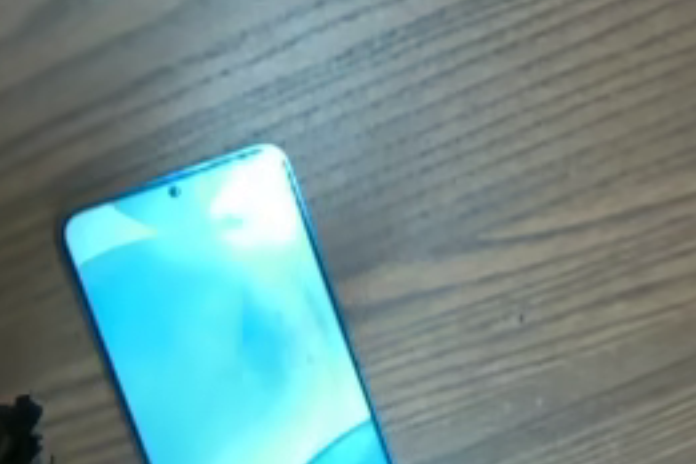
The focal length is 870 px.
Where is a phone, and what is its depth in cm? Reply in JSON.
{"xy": [198, 265], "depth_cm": 28.1}
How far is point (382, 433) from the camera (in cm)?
30.8
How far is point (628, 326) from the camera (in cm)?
34.0
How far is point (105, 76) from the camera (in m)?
0.280
